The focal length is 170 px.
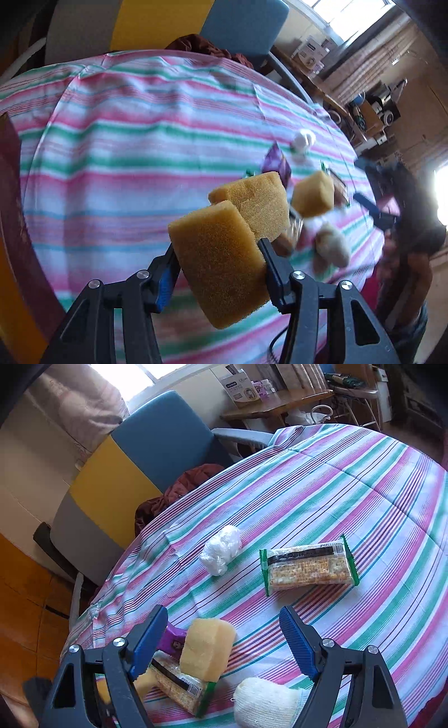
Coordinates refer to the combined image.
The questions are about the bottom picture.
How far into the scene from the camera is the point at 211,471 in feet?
1.99

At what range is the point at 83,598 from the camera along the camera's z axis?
798mm

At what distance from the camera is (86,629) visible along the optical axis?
1.311 feet

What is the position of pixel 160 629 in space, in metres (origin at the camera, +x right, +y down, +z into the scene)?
(-0.040, 0.044, 0.098)

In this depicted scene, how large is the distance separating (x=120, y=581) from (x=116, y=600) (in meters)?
0.05

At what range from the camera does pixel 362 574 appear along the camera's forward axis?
147 millimetres

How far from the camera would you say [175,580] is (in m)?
0.29

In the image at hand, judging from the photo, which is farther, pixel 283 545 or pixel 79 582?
pixel 79 582

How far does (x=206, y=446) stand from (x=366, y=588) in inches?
32.53

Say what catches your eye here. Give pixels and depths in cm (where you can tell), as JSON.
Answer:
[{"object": "rolled white sock", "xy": [263, 703], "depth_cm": 10.5}, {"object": "crumpled white plastic bag", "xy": [221, 553], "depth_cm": 22.8}, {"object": "purple packet", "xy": [173, 640], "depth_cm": 19.9}, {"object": "cracker pack", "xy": [182, 683], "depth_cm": 16.8}, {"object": "yellow sponge", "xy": [206, 646], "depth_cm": 14.6}, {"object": "wooden side table", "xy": [280, 406]}]

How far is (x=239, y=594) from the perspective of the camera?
0.717 ft

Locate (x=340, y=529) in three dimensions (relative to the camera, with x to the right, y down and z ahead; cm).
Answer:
(15.3, -4.0, 18.6)

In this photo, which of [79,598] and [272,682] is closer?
[272,682]

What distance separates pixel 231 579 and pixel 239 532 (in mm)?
68

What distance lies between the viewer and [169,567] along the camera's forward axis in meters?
0.31

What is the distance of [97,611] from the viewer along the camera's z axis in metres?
0.40

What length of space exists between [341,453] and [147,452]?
2.503 ft

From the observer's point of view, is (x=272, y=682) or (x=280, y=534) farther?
(x=280, y=534)
